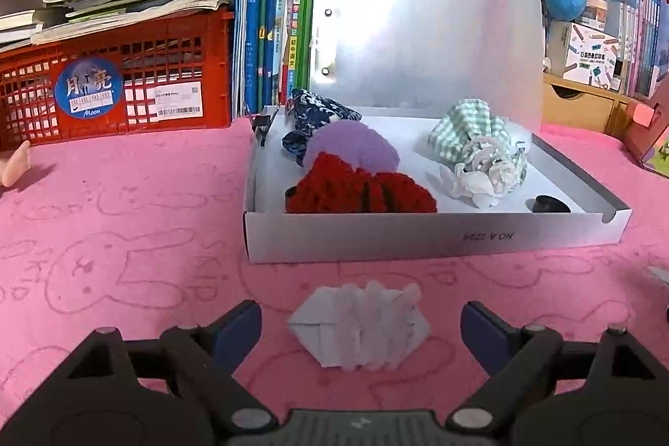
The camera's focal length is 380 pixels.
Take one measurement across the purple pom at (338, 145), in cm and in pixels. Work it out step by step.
Actual span: about 7.4 cm
Edge pixels: (307, 145), (394, 147)
Span in the image = sqrt((394 - 307)^2 + (147 - 145)^2) = 87 px
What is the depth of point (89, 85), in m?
0.347
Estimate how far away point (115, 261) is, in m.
0.200
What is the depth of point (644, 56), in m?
0.528
